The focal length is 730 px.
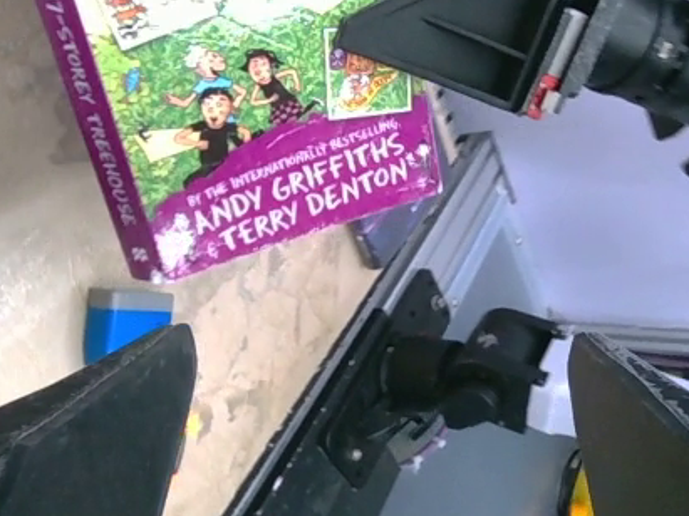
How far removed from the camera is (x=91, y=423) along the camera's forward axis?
0.104 meters

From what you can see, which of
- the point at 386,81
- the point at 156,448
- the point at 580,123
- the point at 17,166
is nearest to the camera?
the point at 156,448

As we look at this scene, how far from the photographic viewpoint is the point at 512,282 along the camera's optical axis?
0.830 m

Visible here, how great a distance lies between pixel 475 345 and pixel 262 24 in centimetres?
34.1

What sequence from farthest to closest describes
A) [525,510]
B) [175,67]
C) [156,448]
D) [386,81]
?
1. [525,510]
2. [386,81]
3. [175,67]
4. [156,448]

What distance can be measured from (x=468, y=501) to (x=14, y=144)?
57.1 centimetres

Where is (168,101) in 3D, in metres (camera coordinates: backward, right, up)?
(-0.280, -0.066, 0.060)

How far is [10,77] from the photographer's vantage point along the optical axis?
37.7 cm

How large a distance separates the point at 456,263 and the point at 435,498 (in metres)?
0.229

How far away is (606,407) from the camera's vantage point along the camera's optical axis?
11.6 cm

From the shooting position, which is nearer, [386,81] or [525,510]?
[386,81]

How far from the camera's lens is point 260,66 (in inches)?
11.30

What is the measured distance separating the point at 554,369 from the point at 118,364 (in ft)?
1.477

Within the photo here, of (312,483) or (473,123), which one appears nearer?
(312,483)

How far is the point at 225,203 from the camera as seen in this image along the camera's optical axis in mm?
303

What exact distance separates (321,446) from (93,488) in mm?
476

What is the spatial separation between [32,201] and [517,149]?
0.534m

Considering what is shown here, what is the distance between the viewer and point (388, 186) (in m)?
0.326

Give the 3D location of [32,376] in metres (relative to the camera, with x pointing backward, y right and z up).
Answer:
(-0.392, -0.159, -0.060)

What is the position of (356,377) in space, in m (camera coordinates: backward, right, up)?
(-0.594, 0.012, -0.096)

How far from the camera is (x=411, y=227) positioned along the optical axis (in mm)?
645

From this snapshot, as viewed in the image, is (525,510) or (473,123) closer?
(473,123)

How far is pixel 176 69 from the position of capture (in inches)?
10.89
